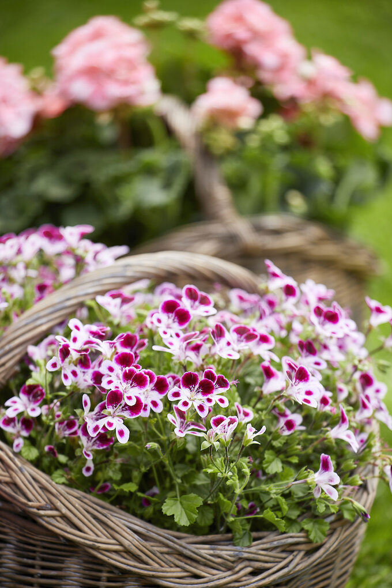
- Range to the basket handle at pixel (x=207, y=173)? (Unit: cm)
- 92.4 centimetres
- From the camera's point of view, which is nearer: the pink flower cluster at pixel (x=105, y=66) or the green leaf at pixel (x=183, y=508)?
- The green leaf
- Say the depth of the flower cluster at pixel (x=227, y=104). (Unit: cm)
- 93.0 centimetres
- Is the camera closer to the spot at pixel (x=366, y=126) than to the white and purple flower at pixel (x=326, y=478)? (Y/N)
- N
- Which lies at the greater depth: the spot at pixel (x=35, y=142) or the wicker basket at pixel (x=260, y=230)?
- The spot at pixel (x=35, y=142)
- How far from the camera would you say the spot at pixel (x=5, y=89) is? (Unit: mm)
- 956 millimetres
